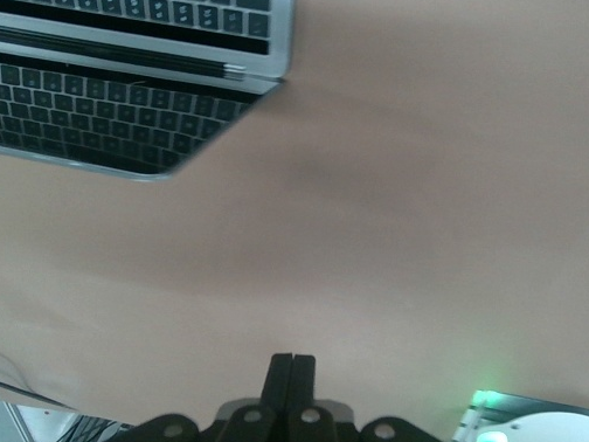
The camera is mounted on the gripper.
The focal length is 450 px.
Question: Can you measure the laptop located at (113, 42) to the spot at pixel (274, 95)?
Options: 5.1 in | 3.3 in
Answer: 5.1 in

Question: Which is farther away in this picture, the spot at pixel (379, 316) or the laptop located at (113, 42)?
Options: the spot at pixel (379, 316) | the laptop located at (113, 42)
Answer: the spot at pixel (379, 316)

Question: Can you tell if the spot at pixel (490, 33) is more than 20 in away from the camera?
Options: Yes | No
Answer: No

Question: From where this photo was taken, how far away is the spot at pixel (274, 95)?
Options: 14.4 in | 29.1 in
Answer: 14.4 in

